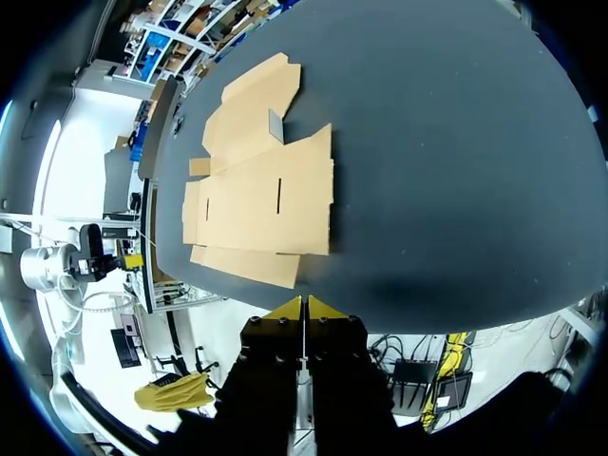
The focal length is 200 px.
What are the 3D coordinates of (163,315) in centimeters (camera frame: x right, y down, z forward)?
(-248.5, 152.3, 259.6)

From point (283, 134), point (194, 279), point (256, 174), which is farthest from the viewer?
point (194, 279)

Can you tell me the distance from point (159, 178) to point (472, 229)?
95.6 centimetres

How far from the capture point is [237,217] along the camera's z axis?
29.1cm

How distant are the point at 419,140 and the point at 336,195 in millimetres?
101

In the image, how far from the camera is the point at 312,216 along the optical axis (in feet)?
0.684

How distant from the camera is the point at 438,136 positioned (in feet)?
0.459

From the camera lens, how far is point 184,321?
236.3 centimetres

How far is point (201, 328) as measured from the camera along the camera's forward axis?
6.545 feet

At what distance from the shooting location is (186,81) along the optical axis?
2.197 m

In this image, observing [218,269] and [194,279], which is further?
[194,279]

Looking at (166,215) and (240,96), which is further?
(166,215)

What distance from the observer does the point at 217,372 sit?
186.7 cm

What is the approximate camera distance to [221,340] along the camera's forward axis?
67.90 inches

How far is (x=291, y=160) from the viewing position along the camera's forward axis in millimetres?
235

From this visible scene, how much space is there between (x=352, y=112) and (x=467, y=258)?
186 millimetres

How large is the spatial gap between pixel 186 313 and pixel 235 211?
9.240ft

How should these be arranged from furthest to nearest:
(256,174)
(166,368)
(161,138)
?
1. (166,368)
2. (161,138)
3. (256,174)

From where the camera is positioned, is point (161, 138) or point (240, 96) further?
point (161, 138)

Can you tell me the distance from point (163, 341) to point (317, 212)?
3943 millimetres

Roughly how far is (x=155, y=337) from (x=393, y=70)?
403.2cm

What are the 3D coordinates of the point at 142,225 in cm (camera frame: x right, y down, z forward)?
(-113.9, -2.1, 104.4)

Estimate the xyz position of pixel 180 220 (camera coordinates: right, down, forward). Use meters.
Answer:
(-0.328, -0.020, 0.447)
